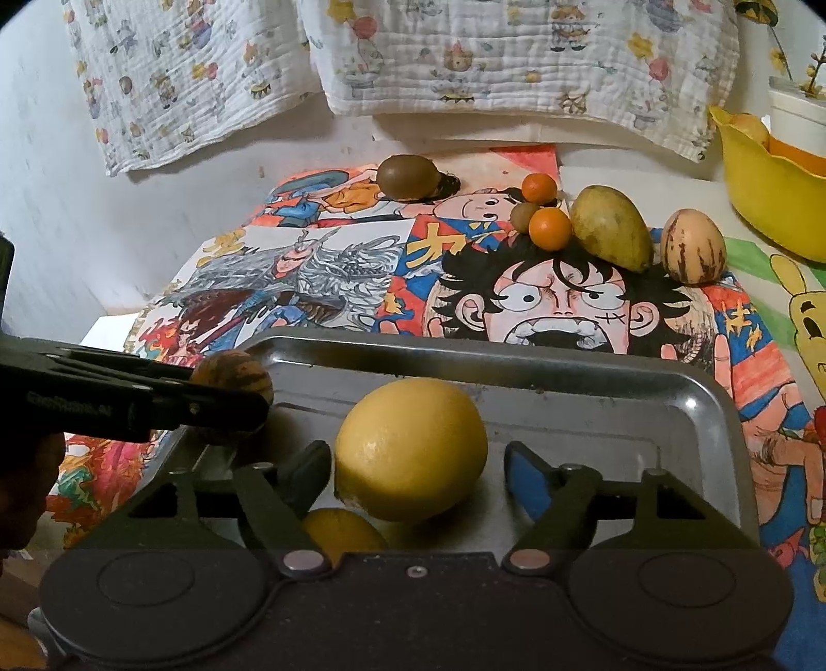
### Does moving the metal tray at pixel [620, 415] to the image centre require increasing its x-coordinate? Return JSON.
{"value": "no"}

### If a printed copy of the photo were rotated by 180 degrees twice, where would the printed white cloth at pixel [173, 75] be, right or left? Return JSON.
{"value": "left"}

